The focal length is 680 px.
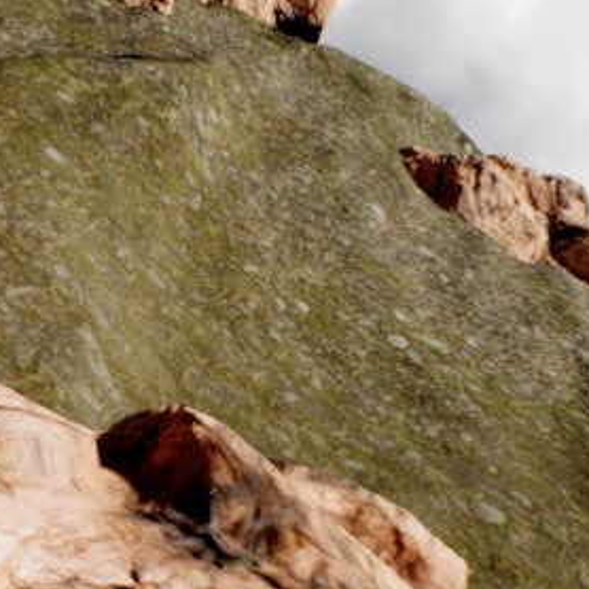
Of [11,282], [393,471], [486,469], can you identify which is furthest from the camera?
[486,469]

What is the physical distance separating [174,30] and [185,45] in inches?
127

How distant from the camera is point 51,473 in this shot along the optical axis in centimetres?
1571

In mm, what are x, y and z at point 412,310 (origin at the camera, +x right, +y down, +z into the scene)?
(6934, 1192, 42254)

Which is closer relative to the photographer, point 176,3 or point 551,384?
point 551,384

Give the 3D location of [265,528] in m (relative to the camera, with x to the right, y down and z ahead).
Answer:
(-0.74, 5.83, 16.23)

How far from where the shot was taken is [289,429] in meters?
26.3

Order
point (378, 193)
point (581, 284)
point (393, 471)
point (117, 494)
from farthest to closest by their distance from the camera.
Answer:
point (581, 284) → point (378, 193) → point (393, 471) → point (117, 494)

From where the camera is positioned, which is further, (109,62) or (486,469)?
(109,62)

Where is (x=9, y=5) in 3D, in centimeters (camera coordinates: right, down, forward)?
(-2420, -2401, 5805)

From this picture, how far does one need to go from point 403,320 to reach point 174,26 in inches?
1703

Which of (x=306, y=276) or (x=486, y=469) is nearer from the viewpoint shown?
(x=486, y=469)

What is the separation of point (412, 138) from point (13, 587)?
7382 cm

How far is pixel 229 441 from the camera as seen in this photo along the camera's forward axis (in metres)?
18.5

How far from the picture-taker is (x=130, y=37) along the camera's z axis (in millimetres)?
62391

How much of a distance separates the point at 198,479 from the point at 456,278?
36.3 meters

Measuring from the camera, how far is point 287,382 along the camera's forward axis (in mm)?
29557

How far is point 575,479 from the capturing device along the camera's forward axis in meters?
31.1

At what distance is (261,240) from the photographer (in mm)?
40897

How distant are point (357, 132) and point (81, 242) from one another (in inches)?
1864

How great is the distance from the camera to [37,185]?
27.5 metres

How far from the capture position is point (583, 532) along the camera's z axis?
27.1 meters

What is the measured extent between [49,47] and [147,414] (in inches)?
1697
